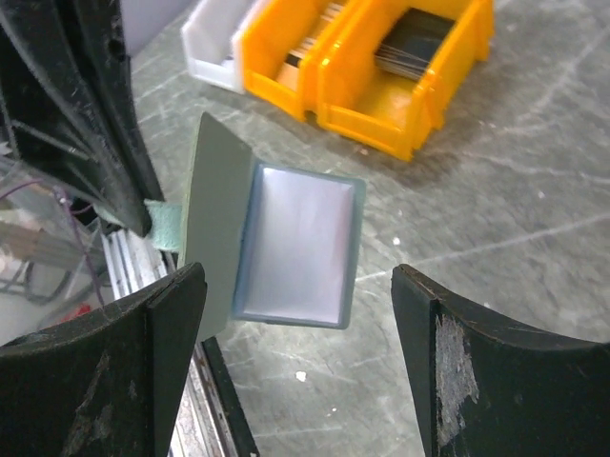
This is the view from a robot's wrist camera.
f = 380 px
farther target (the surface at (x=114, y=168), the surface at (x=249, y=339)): the surface at (x=249, y=339)
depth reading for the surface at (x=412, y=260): 35.3 cm
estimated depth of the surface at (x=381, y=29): 41.3 cm
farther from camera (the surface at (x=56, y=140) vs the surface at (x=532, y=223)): the surface at (x=532, y=223)
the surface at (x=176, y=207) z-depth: 16.7 cm
